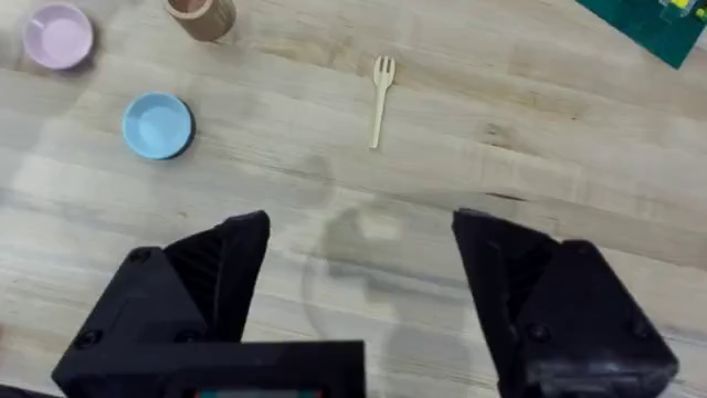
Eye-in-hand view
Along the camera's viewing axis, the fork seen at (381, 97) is 0.489 metres out.
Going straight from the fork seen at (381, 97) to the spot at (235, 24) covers 0.198 metres.
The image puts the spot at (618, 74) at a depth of 0.504 metres.
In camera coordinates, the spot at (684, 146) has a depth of 0.504 metres.
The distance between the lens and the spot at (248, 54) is 0.489 metres.
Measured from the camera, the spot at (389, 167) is 0.491 metres away.
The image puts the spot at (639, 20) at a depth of 0.504 metres.
